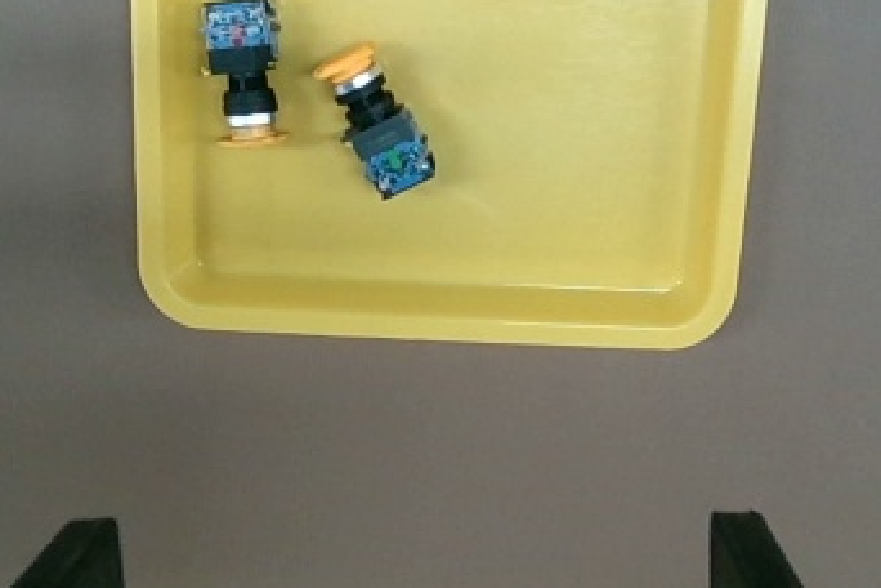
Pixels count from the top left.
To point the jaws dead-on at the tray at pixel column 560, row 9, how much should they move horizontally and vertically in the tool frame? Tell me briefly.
The gripper should go 57 mm right and 101 mm up.
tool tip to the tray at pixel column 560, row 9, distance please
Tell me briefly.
Approximately 414 mm.
